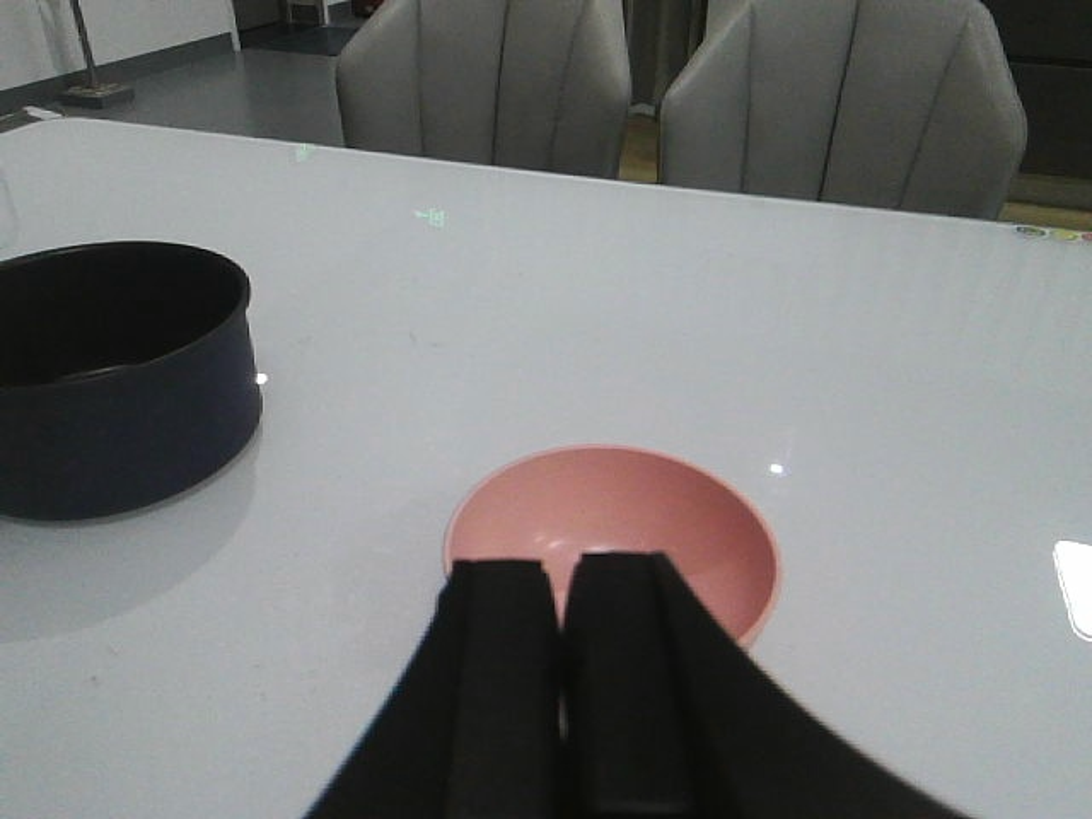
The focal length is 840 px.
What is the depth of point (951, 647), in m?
0.37
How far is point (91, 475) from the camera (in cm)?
41.5
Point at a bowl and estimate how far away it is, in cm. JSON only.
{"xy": [558, 504], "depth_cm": 39.4}
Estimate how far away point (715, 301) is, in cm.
65.8
